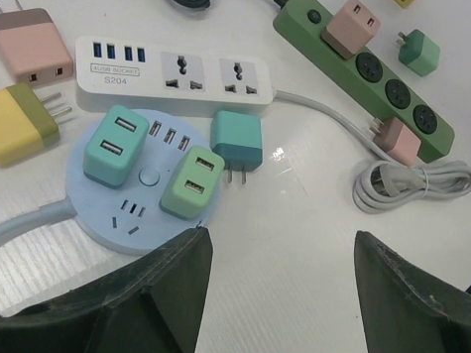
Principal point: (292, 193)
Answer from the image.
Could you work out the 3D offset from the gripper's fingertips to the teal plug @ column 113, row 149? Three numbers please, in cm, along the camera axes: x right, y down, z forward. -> (-10.4, -4.3, 8.3)
